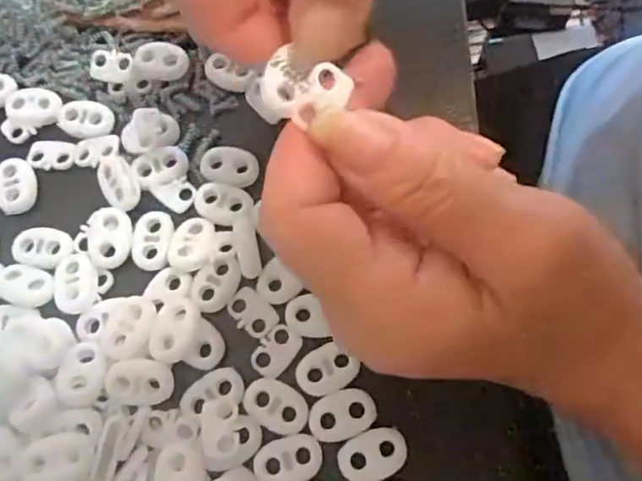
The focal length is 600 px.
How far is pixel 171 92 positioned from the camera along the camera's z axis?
24.3cm

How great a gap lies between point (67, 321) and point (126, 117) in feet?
0.277

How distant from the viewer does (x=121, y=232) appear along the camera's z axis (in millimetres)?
222

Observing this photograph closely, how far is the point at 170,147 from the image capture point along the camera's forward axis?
0.232 metres

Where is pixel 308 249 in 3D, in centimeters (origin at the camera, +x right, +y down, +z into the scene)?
(-0.3, 0.2, 14.3)

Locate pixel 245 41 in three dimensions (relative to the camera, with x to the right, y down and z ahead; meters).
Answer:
(-0.022, -0.057, 0.171)

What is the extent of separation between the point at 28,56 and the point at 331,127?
170mm

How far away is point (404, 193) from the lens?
0.142 meters

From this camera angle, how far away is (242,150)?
0.231 metres

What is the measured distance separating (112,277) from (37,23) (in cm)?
11.5

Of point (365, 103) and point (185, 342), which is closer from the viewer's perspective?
point (365, 103)

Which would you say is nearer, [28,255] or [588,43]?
[28,255]

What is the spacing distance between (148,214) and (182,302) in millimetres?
39

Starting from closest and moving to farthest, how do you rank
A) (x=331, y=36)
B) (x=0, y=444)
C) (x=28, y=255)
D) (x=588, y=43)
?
(x=331, y=36), (x=0, y=444), (x=28, y=255), (x=588, y=43)

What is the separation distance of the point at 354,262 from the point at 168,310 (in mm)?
91

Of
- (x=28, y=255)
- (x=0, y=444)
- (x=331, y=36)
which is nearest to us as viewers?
(x=331, y=36)

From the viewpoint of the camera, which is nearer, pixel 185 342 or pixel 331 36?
pixel 331 36

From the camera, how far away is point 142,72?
242 millimetres

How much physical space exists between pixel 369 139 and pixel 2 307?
0.153 m

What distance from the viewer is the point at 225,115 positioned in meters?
0.239

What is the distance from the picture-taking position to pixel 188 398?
0.204 m

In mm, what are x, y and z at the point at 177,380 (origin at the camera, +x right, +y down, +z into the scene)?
(-49, 48, 206)

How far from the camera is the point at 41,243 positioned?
0.224 meters
